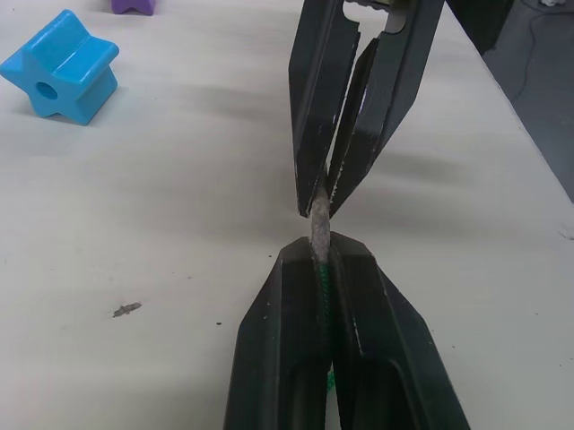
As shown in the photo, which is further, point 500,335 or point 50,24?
point 50,24

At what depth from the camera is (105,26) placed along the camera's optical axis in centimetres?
18.7

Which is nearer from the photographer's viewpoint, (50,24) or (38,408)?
(38,408)

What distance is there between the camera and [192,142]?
0.14 m

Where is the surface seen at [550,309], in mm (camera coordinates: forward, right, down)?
(112, 85, 31)

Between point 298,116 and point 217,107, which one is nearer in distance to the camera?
point 298,116

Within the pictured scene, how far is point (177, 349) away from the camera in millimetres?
93

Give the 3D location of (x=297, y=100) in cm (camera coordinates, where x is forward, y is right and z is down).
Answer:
(9.1, 0.3, -2.9)

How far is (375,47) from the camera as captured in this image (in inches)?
3.51

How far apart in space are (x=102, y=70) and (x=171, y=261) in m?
0.08

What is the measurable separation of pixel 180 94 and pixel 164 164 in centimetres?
4.4

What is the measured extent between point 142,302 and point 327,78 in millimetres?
79

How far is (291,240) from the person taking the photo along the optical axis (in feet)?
0.38

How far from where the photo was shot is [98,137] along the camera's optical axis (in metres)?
0.14

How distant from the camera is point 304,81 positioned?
0.09 metres

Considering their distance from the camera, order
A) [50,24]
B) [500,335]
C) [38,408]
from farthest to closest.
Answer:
[50,24], [500,335], [38,408]

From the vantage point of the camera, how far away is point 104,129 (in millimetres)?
140

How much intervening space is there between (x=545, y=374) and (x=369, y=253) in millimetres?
69

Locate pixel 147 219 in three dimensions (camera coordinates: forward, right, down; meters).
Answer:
(0.116, -0.045, 0.002)

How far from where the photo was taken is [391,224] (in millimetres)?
125

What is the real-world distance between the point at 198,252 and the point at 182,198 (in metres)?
0.02

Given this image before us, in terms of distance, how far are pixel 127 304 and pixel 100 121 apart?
8.3cm

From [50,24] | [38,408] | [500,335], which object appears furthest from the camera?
[50,24]
